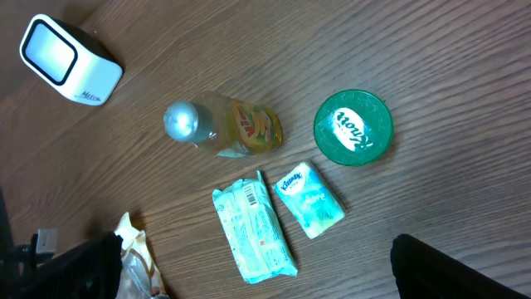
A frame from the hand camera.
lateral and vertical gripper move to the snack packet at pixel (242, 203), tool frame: Left by 0.03 metres, down by 0.13 metres.
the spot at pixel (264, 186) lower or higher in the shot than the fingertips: Higher.
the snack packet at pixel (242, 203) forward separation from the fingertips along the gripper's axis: 0.21 metres.
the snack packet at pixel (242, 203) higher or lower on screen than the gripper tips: Higher.
